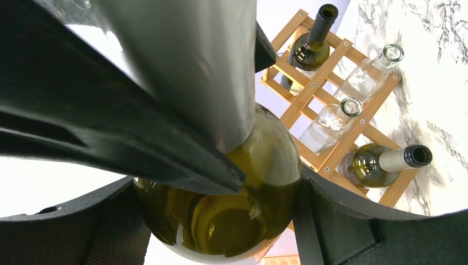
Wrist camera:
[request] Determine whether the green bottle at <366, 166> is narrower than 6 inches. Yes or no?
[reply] Yes
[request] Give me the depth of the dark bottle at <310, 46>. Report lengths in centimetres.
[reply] 42.7 centimetres from the camera.
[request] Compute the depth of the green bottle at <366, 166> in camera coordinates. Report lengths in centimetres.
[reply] Maybe 37.9 centimetres.
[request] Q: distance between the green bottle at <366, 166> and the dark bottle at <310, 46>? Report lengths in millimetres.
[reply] I'd say 226 millimetres.
